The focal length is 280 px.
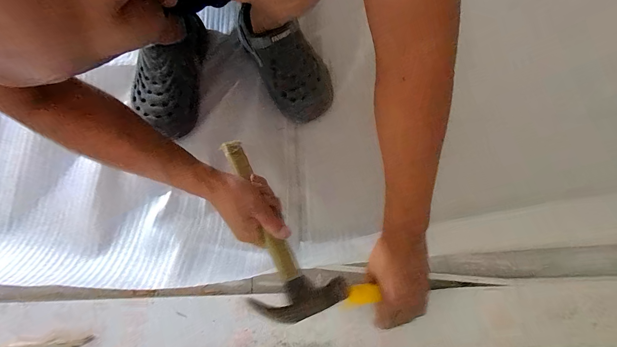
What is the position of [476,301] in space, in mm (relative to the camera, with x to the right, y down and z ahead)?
(284, 215, 463)

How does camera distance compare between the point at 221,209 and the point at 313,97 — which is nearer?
the point at 221,209

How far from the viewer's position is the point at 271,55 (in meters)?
0.512

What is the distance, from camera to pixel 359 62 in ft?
1.854

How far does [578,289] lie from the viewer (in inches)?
17.63

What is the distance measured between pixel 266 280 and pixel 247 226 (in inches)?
7.05

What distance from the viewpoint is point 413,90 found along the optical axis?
293mm

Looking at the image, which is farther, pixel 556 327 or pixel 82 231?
pixel 82 231

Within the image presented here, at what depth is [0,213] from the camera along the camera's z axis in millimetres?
586

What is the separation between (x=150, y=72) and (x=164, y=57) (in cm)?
4.0

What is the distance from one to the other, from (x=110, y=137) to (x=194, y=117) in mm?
226

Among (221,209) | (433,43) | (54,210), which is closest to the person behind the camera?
(433,43)

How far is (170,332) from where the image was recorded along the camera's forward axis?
455 millimetres

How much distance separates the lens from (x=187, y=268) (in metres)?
0.437

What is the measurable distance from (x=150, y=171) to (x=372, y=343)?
422 millimetres

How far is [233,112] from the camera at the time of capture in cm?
58.3

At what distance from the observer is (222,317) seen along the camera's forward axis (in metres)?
0.455

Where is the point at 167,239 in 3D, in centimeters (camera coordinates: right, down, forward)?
(-24.3, 11.4, 47.9)

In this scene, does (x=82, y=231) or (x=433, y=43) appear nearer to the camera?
(x=433, y=43)

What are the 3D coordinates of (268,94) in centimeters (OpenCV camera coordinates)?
(-8.4, -16.8, 58.8)

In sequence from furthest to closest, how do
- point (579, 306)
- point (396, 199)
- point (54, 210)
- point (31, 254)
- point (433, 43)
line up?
point (54, 210) > point (31, 254) > point (579, 306) > point (396, 199) > point (433, 43)

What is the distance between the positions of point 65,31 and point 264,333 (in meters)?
0.446

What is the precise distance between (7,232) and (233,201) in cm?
50.1
